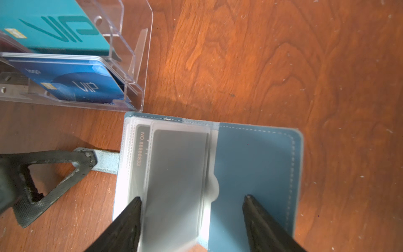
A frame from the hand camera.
### What depth would a depth sensor at the camera report for the teal VIP card located at column 54, row 28? Round it. Tell me briefly.
Maybe 10cm.

### I want to point straight at the teal VIP card located at column 54, row 28. In my camera view, up or down? Tell me briefly.
Shift up, then it points at the teal VIP card located at column 54, row 28.

### Tell me whether the teal VIP card located at column 54, row 28 is left or right of the end effector. Tell me briefly.
From what I can see, left.

